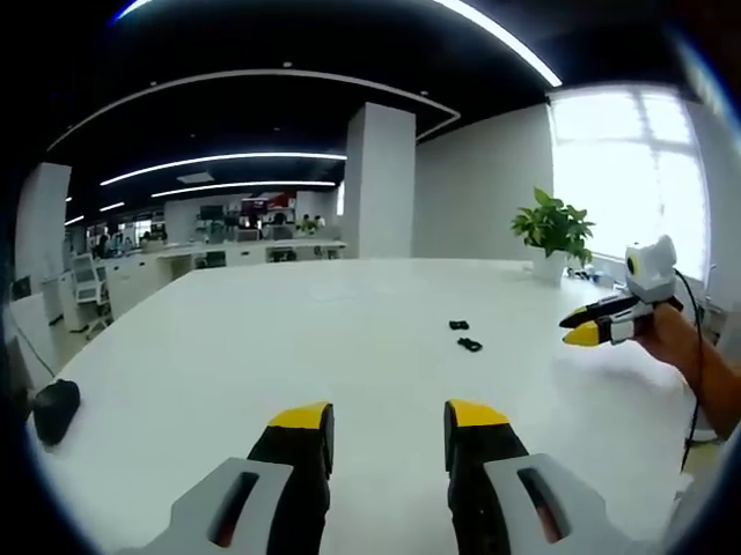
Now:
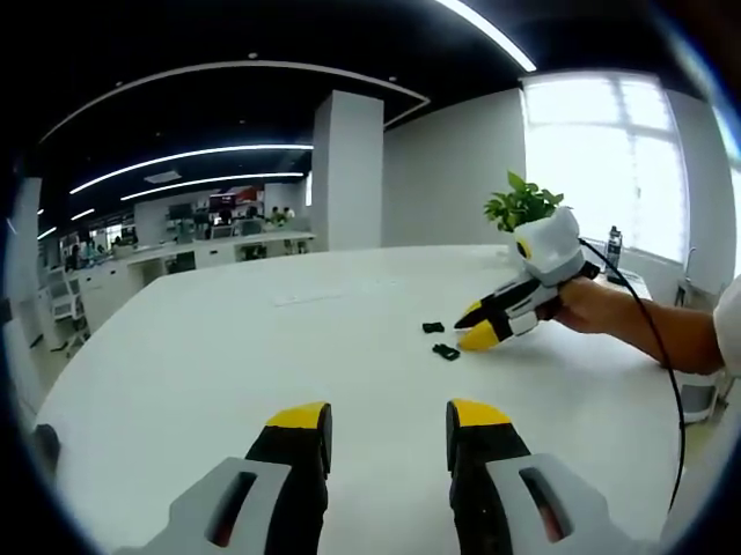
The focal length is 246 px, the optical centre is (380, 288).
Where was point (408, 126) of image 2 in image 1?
[439, 140]
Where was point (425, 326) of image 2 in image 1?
[451, 324]
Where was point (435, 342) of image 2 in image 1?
[460, 337]
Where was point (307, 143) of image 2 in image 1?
[340, 154]
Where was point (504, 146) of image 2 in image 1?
[532, 162]
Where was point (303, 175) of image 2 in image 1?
[335, 184]
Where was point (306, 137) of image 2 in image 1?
[339, 147]
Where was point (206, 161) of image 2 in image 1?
[239, 165]
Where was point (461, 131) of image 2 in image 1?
[491, 146]
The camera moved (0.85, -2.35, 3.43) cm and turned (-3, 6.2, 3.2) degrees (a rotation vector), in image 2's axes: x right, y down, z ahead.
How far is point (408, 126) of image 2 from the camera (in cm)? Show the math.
Same point in image 1: (439, 140)
Lens distortion: too large to triangulate
Estimated depth ≈ 341.4 cm
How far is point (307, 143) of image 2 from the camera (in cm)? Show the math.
Same point in image 1: (340, 154)
Lens distortion: too large to triangulate
Estimated depth ≈ 385.0 cm
